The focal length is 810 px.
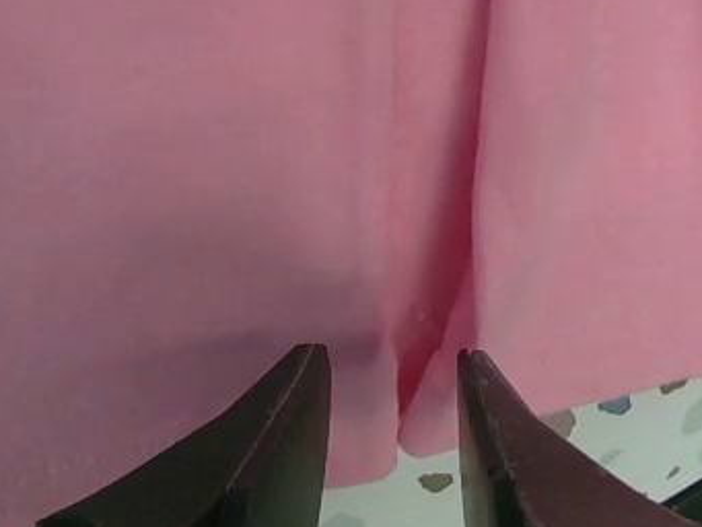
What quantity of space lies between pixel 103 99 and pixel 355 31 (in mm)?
47

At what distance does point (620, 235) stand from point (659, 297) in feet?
0.074

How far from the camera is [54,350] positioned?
153mm

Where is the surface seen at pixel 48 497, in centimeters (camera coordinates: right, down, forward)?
(-5.7, 4.5, 16.2)

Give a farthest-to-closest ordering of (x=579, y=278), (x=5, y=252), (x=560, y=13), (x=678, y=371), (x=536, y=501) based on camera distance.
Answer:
(x=678, y=371)
(x=579, y=278)
(x=560, y=13)
(x=5, y=252)
(x=536, y=501)

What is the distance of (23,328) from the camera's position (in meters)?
0.149

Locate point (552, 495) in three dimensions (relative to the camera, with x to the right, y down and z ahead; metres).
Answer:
(0.020, 0.023, 0.080)

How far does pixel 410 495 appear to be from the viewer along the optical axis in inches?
7.96

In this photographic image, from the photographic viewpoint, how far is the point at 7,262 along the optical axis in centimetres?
14.4

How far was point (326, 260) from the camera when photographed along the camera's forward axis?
167 millimetres

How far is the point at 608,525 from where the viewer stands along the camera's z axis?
2.75 inches

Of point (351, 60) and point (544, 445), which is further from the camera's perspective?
point (351, 60)

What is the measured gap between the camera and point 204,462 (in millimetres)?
92

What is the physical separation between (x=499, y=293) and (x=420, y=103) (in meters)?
0.045

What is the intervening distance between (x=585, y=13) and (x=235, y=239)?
0.289ft

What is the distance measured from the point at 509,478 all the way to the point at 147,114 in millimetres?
94

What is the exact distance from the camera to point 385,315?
17.5cm

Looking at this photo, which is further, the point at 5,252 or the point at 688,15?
the point at 688,15

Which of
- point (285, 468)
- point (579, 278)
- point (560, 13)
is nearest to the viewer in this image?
point (285, 468)

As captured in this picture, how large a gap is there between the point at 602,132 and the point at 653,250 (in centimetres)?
3.5

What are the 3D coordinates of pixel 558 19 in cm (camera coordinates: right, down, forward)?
(4.4, -5.2, 16.4)

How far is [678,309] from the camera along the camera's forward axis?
201 millimetres

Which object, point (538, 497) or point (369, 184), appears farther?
point (369, 184)
